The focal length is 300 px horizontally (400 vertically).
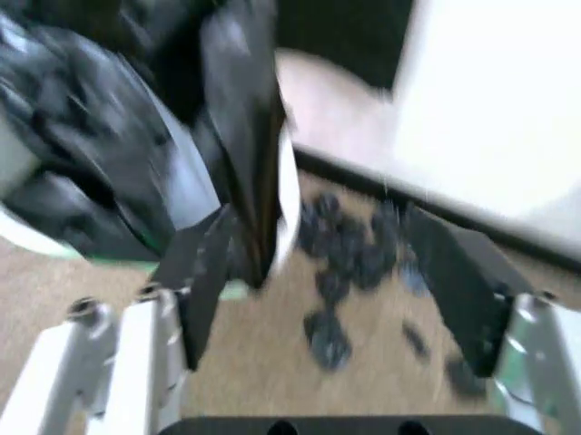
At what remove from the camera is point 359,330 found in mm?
486

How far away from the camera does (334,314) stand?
491 mm

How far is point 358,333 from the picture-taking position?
19.01 inches

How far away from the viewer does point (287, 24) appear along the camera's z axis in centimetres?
53.0

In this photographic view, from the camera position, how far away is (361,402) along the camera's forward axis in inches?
16.97

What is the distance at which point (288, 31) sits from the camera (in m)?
0.541

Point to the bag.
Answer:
[82, 136]

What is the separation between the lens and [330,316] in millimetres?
489

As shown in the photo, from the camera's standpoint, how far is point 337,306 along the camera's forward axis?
0.500m
